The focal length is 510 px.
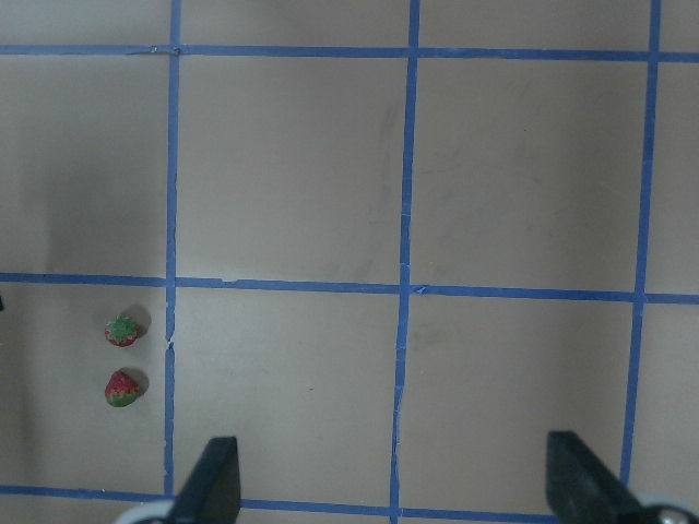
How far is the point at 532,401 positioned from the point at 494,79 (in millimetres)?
331

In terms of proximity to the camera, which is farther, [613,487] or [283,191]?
[283,191]

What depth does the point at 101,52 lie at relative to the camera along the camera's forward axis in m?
0.521

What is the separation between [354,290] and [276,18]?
28.8 cm

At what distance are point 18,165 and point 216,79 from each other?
0.756 ft

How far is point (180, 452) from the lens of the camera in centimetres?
54.5

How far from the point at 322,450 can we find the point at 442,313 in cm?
19.3

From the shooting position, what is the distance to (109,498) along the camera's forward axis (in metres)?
0.551

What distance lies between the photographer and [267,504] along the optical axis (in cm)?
54.5

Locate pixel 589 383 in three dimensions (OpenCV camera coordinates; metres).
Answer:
(0.245, 0.124, 0.521)

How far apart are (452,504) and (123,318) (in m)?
0.397

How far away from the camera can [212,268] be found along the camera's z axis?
1.742 feet

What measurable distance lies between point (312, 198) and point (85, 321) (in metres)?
0.276

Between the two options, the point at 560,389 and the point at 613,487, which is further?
the point at 560,389

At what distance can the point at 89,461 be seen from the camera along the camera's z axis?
0.549m

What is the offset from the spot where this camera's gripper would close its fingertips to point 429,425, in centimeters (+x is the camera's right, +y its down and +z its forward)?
(7.0, 11.2, 37.1)

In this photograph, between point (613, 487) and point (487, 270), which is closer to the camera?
point (613, 487)

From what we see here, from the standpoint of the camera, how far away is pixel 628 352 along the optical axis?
0.518 meters

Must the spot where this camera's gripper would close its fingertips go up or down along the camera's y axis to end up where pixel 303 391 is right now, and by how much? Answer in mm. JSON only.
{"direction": "down", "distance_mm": 77}

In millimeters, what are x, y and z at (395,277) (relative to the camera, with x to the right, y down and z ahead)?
(46, 15, 523)

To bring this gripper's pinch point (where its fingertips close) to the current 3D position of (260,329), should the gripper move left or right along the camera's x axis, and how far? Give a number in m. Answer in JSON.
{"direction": "left", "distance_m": 0.107}

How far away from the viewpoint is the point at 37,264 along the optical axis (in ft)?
1.764

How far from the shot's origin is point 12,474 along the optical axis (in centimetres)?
55.4

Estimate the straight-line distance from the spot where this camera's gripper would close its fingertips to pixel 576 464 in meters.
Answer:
0.056

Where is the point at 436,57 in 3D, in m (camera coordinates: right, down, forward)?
(0.085, -0.207, 0.507)
